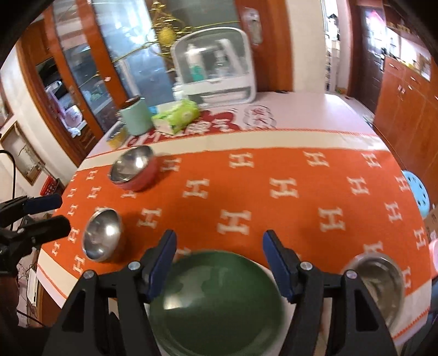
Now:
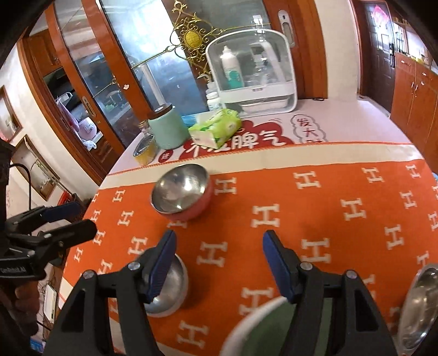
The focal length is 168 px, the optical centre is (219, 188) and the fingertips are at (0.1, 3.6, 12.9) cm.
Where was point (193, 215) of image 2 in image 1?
[138, 186]
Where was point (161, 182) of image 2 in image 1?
[119, 160]
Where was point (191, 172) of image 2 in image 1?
[143, 152]
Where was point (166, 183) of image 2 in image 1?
[123, 161]
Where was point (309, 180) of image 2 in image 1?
[244, 161]
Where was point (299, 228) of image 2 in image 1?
[223, 200]
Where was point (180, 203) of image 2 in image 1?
[129, 176]
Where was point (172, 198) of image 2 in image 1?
[126, 172]
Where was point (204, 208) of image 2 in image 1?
[149, 182]
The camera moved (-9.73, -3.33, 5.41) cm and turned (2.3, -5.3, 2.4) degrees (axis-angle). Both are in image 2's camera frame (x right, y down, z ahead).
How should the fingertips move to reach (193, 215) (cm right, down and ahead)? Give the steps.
Same point in image 1: (138, 186)
Lens distortion: too large to triangulate
Estimated depth ≈ 29.0 cm
Right of the camera = (x − centre x) × depth ÷ focal length = (193 − 219) × 29.0 ÷ 168 = -4.5 cm
Down from the camera = (y − centre y) × depth ÷ focal length = (215 − 188) × 29.0 ÷ 168 = 4.7 cm
From the fingertips = (right, down, depth) − fingertips = (-4.5, 4.7, 29.0) − (0.1, 3.6, 12.9) = (-4.6, 1.1, 16.1) cm
Between the fingers? no
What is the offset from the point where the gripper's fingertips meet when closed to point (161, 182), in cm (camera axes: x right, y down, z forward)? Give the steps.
Same point in image 1: (119, 160)
Lens distortion: too large to triangulate
Estimated depth ≈ 33.0 cm
Right of the camera ≈ -11.9 cm
Down from the camera ≈ -1.4 cm
From the fingertips = (right, down, depth) − fingertips = (-11.9, -1.4, 33.0) − (0.1, 3.6, 12.9) = (-12.0, -5.0, 20.1) cm
Between the fingers? no
